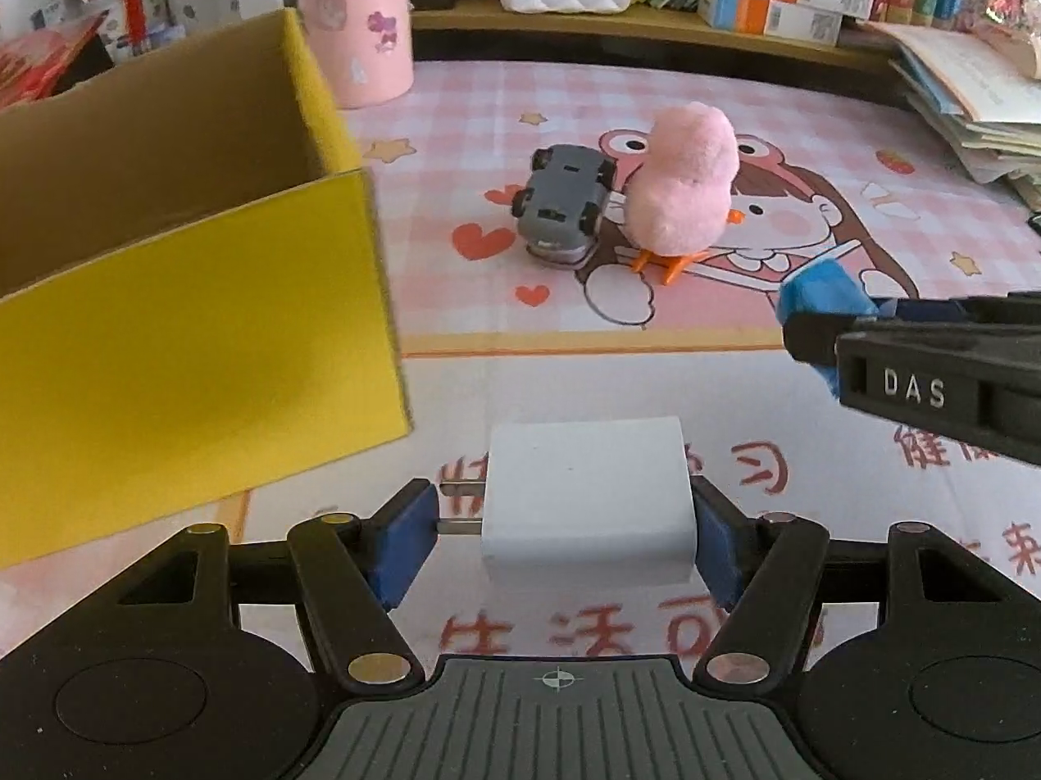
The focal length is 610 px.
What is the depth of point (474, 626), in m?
0.183
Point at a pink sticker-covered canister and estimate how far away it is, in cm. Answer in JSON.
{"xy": [352, 6], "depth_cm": 38.1}
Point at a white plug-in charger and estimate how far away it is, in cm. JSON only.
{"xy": [588, 498], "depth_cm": 12.6}
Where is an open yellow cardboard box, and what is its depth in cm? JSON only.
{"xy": [149, 367], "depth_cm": 15.1}
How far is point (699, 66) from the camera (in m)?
0.562
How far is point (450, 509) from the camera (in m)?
0.213
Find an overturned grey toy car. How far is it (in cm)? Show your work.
Location: (563, 199)
Endpoints: (520, 190), (603, 214)
Size in the image = sqrt((603 - 520)^2 + (214 - 190)^2) = 86 px
Physical size ≈ 4.2 cm
Distance = focal length * physical size / size in the image = 610 * 4.2 / 86 = 29.8 cm
